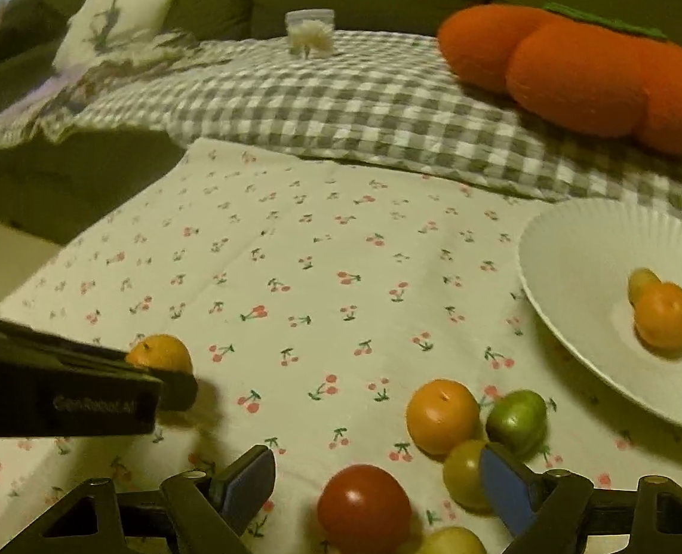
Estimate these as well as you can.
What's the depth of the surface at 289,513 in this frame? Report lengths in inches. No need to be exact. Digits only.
7
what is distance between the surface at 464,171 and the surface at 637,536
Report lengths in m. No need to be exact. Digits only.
0.36
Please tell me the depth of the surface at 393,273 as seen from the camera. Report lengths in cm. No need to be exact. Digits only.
29
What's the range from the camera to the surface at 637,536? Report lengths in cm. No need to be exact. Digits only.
5
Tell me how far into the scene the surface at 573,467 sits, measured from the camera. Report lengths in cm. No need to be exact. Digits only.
18
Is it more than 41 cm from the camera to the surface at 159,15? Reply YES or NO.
YES
